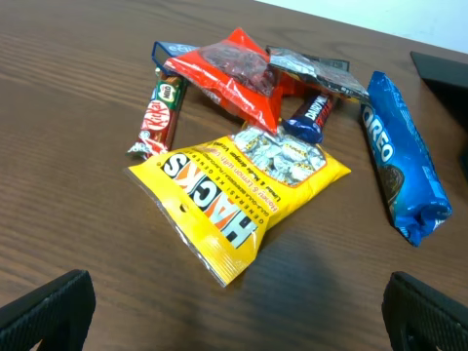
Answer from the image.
If the camera rolled a half turn around its lens axis, which side of the image would the blue Oreo pack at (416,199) be on, left or right?
1. right 2. left
=> 2.
If this image were mirrored top-to-bottom, would the blue packet at (166,49) then be to the right or left of the blue Oreo pack?
1. right 2. left
=> 2.
